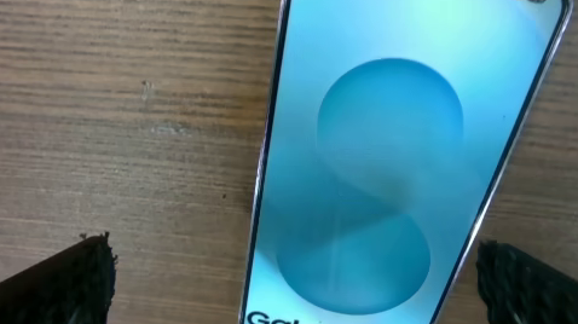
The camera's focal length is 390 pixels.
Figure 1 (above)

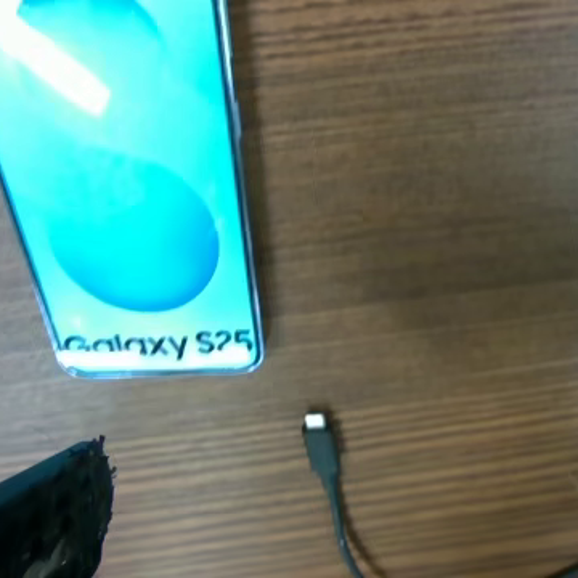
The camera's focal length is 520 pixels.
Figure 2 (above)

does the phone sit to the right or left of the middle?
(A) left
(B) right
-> A
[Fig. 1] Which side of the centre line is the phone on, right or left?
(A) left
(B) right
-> B
